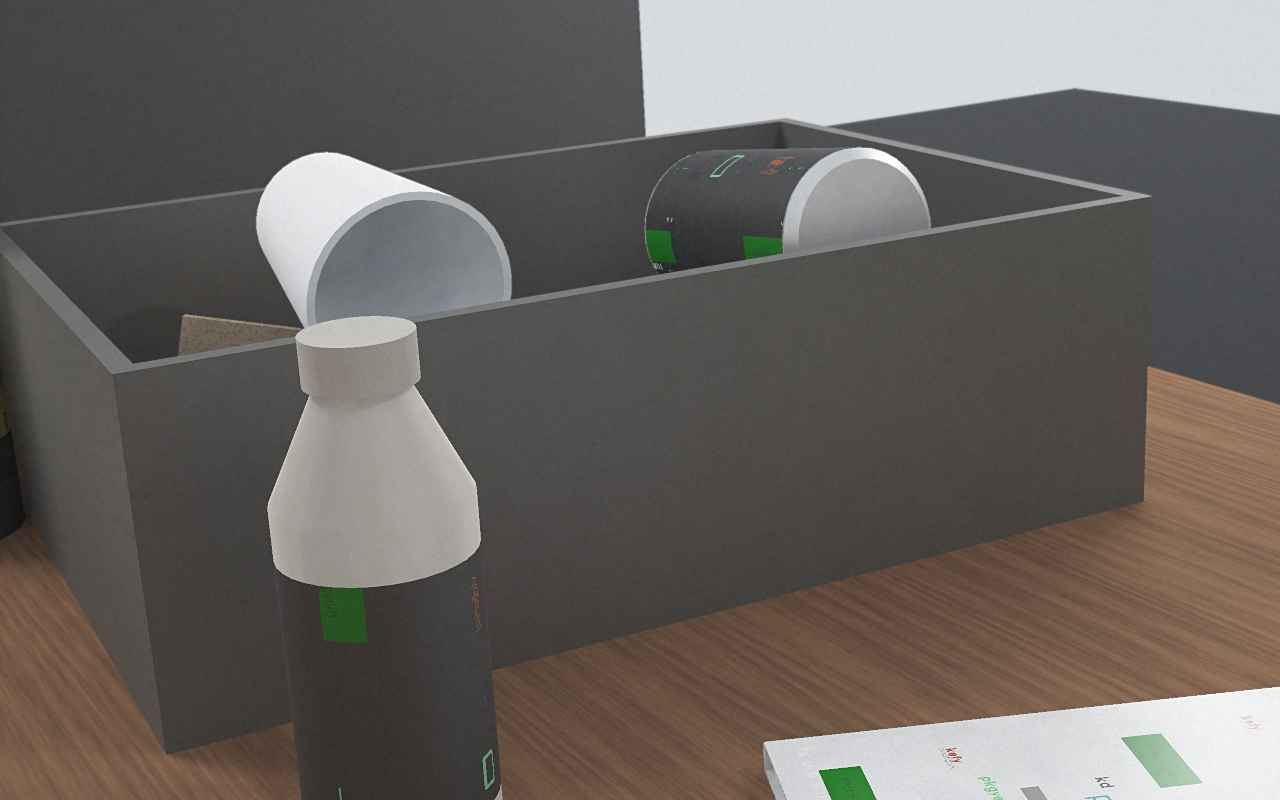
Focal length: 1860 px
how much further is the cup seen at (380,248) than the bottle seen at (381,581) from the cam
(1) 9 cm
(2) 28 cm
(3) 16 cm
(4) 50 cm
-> 2
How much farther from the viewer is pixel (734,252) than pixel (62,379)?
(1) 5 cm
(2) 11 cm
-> 2
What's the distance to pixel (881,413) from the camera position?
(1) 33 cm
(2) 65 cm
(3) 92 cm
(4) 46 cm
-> 2
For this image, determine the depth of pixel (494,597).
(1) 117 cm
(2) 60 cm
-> 2
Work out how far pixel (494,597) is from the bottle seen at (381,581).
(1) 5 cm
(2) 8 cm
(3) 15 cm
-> 3
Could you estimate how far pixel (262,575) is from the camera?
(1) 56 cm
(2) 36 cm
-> 1
